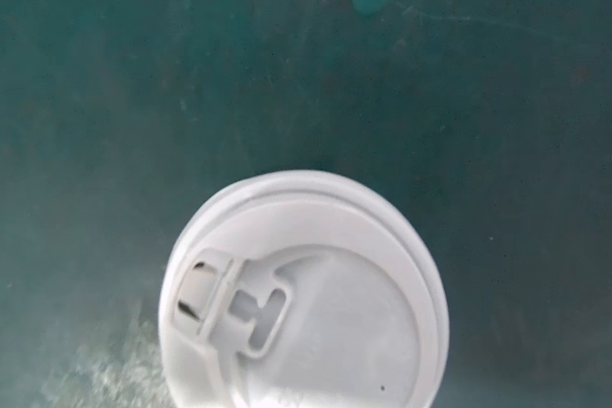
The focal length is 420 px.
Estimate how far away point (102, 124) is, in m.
0.140
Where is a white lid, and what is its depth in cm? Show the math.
Location: (277, 327)
Edge pixels: (159, 327), (447, 327)
Span in the image = 447 − 159 = 288 px
True span ≈ 8.1 cm
Depth = focal length × true span ÷ span in the image = 420 × 8.1 ÷ 288 = 11.8 cm
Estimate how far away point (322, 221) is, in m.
0.112
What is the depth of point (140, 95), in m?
0.138
